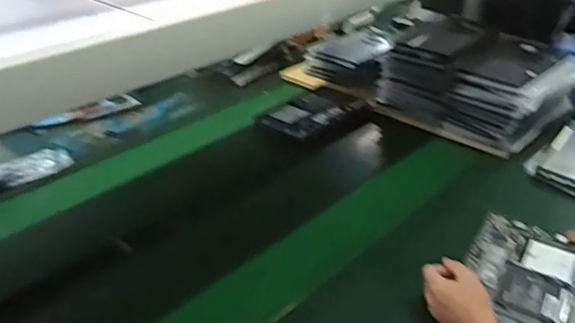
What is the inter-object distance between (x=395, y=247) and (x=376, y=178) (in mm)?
192

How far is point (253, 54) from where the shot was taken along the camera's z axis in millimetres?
1561

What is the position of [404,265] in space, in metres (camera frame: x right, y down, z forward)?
(0.216, 0.191, 0.952)

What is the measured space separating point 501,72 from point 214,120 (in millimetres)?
717

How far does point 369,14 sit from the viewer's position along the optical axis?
75.92 inches

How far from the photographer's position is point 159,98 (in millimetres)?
1518

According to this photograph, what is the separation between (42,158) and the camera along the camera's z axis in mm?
1208

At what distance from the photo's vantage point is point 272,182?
107.6 centimetres

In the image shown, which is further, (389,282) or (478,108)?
(478,108)

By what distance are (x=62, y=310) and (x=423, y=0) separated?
4.909 feet

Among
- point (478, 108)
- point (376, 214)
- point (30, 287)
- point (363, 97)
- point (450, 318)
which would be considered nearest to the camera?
point (450, 318)

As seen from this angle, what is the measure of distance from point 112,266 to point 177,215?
13.4 cm

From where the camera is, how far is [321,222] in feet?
3.301

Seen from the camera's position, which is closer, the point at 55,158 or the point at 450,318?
the point at 450,318

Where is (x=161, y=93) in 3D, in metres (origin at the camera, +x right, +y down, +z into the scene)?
(-0.348, -0.190, 1.512)

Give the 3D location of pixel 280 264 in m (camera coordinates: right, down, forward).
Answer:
(-0.011, 0.178, 0.912)

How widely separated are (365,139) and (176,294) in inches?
23.39

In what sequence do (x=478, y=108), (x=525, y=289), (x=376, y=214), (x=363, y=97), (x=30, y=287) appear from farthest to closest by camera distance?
1. (x=363, y=97)
2. (x=478, y=108)
3. (x=376, y=214)
4. (x=30, y=287)
5. (x=525, y=289)

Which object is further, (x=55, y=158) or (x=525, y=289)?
(x=55, y=158)

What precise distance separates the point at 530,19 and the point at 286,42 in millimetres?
749

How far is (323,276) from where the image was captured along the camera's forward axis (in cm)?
87.4

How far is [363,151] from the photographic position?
1.268 metres

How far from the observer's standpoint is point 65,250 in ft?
3.056
